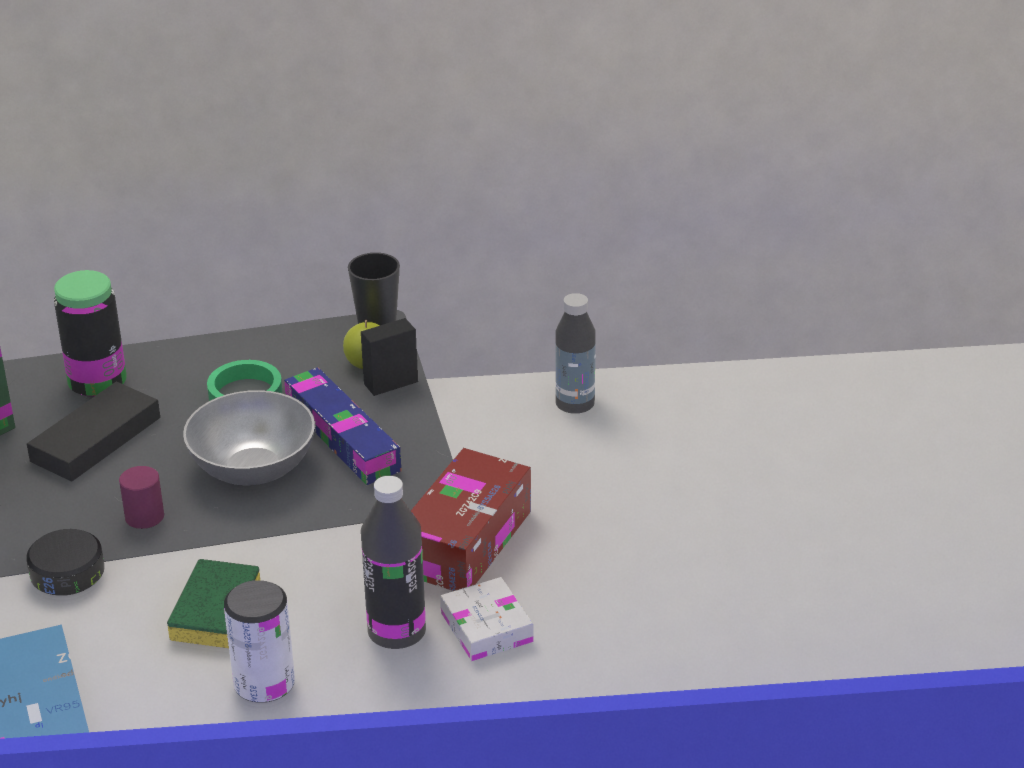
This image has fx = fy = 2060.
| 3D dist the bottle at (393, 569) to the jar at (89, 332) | 0.6 m |
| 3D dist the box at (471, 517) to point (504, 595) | 0.1 m |
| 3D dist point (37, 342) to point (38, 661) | 0.9 m |
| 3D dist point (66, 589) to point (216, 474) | 0.2 m |
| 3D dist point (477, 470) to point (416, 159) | 0.6 m |
